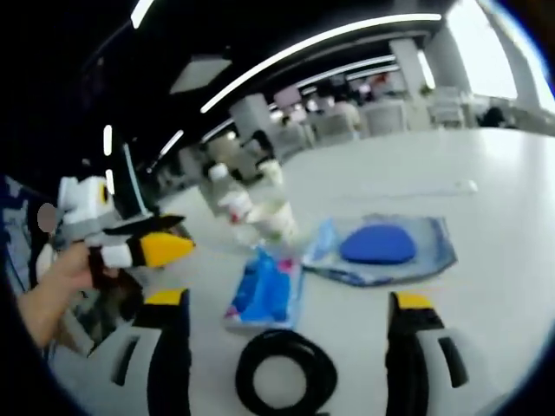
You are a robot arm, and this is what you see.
[request] Which one is closer to the lens, the point at (444, 197) or the point at (369, 116), in this image?
[reply] the point at (444, 197)
[request] Please estimate how far the point at (392, 181) lies from the point at (391, 77). Roughly is fine.
[reply] 5.8 meters
[request] How far is the point at (444, 197) to the point at (276, 331)? Roughly is fine.
[reply] 0.4 meters
[request] Depth estimate for the point at (168, 183), please. Roughly is fine.
[reply] 4.7 meters
[request] Which has the larger depth value, the point at (392, 181) or the point at (391, 77)?
[reply] the point at (391, 77)
[request] Tell me the distance between the point at (168, 183) and the point at (227, 61). Roughly is fine.
[reply] 3.9 meters
